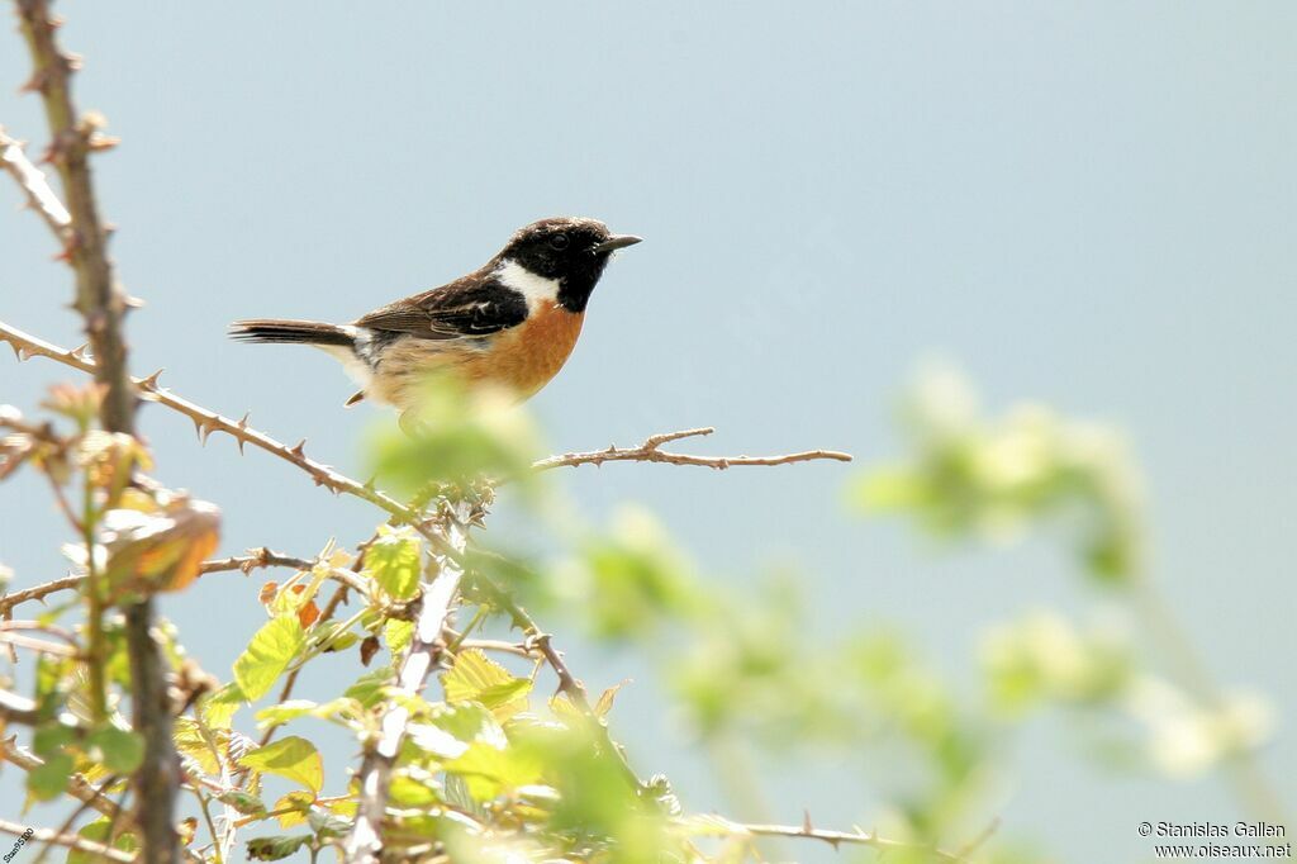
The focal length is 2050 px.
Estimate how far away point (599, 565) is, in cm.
23.3
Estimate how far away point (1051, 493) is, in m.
0.229
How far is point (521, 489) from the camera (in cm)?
23.4
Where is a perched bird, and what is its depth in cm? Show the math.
Location: (471, 318)
Edge pixels: (229, 333), (639, 240)
Apparent size = sqrt((639 - 229)**2 + (333 - 240)**2) = 420 px
Real size ~ 12.0 cm
Depth = focal length * real size / apparent size = 2050 * 12.0 / 420 = 58.6 cm
